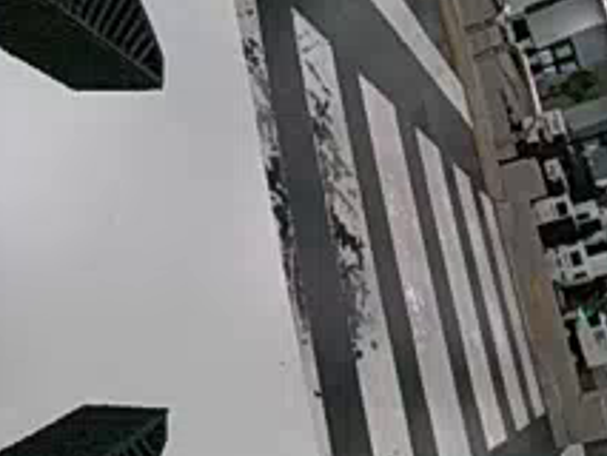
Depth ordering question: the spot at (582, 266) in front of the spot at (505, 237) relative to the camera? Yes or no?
no
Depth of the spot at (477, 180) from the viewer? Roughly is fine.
5.9 m
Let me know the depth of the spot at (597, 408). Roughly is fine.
5.9 m
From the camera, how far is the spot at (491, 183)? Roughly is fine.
6.4 m
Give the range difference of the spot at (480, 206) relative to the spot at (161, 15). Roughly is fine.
5.2 m
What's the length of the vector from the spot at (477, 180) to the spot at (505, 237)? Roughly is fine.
0.9 m
